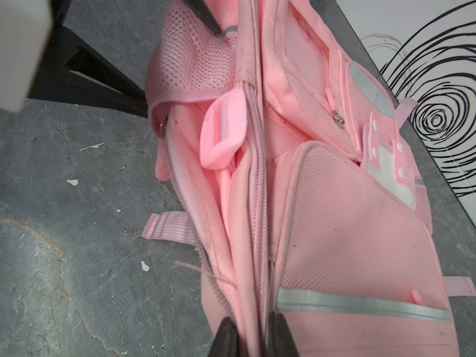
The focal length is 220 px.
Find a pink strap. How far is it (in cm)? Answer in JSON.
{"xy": [170, 225], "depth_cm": 25.1}
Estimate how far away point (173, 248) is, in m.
0.246
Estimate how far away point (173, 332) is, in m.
0.218
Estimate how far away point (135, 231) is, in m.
0.242
